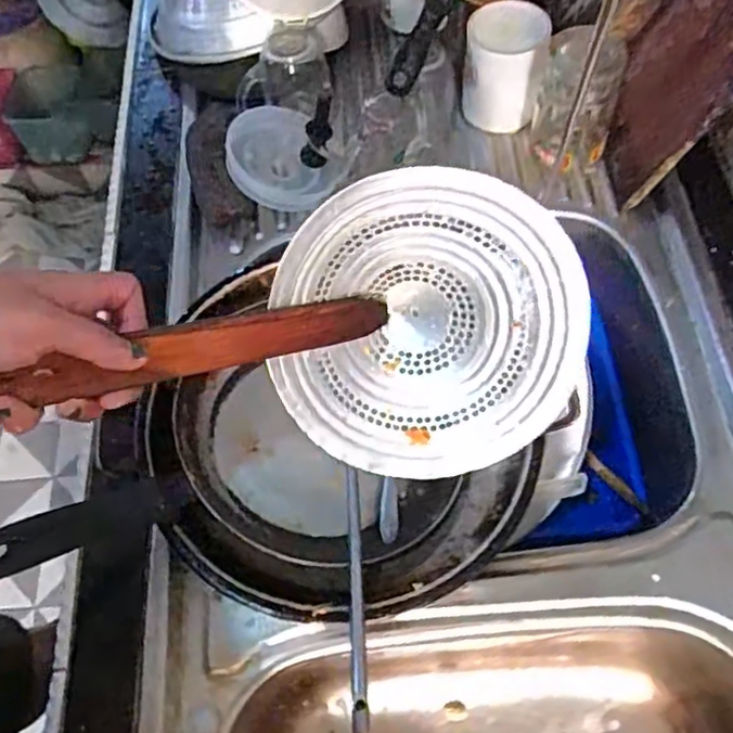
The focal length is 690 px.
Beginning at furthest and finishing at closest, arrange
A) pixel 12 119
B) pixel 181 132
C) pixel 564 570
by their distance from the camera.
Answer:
pixel 12 119, pixel 181 132, pixel 564 570

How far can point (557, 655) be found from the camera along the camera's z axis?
0.59m

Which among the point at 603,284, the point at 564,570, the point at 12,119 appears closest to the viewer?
the point at 564,570

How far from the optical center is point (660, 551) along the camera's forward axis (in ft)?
1.73

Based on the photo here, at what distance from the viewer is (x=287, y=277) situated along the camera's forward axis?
0.43 metres

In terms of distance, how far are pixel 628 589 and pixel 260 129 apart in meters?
0.54

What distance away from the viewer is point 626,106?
673 millimetres

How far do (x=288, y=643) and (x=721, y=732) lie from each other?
0.37 metres

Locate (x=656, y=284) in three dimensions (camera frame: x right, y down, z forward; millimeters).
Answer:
(267, -75, 637)

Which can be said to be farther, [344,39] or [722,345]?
[344,39]

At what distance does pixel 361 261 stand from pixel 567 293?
0.13 m

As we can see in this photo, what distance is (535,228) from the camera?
414 millimetres

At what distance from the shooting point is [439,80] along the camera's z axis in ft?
2.29

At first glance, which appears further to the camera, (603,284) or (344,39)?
(344,39)

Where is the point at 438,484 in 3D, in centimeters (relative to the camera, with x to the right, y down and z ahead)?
(6.1, 9.9, 58.1)

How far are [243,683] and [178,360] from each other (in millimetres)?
262

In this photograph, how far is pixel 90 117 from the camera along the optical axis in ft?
5.42

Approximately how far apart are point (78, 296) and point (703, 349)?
508 mm

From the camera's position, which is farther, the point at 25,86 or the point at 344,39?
the point at 25,86

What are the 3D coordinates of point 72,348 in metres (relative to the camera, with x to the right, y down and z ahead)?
(-0.142, -0.009, 0.334)

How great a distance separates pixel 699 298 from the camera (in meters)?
0.62

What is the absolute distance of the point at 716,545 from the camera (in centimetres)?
52.8

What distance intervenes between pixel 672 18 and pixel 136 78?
57.4 cm
